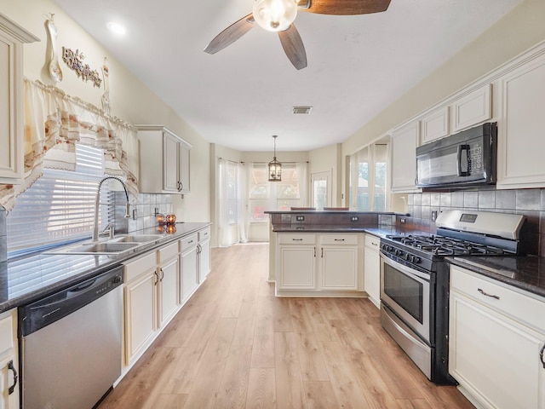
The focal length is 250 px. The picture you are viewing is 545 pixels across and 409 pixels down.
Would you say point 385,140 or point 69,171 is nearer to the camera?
point 69,171

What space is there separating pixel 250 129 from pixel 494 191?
402 centimetres

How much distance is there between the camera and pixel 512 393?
1.24 m

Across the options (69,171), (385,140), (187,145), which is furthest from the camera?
(385,140)

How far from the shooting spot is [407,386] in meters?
1.71

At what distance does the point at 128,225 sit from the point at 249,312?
1624 mm

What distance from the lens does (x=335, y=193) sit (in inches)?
244

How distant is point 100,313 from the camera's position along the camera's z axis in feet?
4.83

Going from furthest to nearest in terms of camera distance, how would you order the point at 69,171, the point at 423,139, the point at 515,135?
the point at 423,139
the point at 69,171
the point at 515,135

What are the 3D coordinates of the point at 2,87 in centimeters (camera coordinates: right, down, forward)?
(-123, -54, 114)

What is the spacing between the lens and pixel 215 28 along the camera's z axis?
6.77ft

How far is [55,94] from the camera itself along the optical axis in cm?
173

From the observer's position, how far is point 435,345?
5.67 ft

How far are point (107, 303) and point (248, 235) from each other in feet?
18.9

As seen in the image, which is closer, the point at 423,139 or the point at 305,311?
the point at 423,139

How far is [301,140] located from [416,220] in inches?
142

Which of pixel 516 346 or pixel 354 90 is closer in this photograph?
pixel 516 346

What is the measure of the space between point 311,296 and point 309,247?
0.65m

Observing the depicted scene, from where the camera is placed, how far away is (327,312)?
9.26 feet

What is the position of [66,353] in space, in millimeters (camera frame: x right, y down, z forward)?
(-1020, 737, 1240)

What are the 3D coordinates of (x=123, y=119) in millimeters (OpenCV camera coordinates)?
(-1547, -882, 2604)

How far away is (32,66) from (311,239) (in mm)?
2866

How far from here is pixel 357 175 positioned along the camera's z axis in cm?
559
